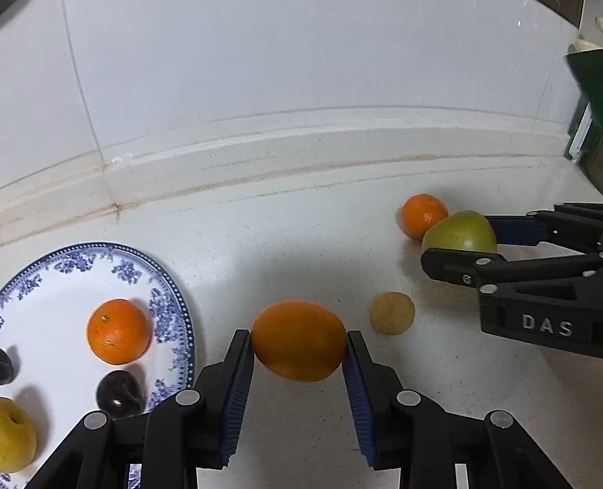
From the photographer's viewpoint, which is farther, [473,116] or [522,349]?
[473,116]

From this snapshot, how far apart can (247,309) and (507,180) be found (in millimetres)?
354

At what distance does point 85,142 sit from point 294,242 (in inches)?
8.53

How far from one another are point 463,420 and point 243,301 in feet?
0.542

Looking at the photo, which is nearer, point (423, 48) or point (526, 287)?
point (526, 287)

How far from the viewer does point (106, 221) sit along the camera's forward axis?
265mm

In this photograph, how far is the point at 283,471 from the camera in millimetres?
132

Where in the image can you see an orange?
(298, 341)

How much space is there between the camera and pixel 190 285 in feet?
0.708

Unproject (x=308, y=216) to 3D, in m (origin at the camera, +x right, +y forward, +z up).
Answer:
(0.006, 0.270, 0.024)

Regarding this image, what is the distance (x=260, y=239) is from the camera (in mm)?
250

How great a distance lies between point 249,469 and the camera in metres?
0.132

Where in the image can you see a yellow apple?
(2, 434)

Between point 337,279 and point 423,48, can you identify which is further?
point 423,48

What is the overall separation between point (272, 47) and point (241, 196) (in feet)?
0.460

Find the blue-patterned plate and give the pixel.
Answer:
[170,290]

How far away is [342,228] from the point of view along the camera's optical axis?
10.25 inches

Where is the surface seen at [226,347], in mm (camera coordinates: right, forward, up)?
(-46, 183, -63)

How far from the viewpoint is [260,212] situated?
0.894 ft

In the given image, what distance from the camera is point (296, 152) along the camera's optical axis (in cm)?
30.2
